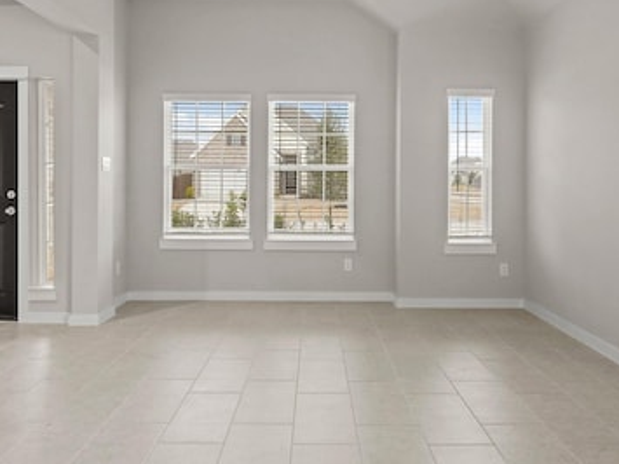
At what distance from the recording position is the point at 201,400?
14.0 ft

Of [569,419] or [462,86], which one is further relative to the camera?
[462,86]

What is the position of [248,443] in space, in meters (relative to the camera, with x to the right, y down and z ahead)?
(-0.29, 1.01, 3.55)

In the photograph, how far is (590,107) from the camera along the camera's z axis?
5.52 metres

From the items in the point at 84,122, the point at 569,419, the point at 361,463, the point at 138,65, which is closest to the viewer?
the point at 361,463

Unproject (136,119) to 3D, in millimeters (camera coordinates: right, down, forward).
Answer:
(-1774, -1160, 7506)

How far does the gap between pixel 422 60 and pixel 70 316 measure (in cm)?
410

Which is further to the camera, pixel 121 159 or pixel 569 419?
pixel 121 159

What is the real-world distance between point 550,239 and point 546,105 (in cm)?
122

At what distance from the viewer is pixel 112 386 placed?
4.55 metres

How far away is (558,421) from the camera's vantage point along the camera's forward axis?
3.88 m

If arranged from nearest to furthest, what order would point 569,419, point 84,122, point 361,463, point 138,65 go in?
point 361,463, point 569,419, point 84,122, point 138,65

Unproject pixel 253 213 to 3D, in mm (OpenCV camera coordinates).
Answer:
(-577, -195, 7608)

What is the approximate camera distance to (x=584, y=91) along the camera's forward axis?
562 cm

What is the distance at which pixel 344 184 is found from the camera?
300 inches

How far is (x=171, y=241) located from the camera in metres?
7.56

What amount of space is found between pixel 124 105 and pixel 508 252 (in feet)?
13.5

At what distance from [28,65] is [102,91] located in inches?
27.3

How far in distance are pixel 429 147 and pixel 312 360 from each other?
2.93 meters

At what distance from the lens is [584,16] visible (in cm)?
558

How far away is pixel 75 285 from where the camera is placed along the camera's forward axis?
6.44 meters

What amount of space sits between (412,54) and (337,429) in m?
4.50
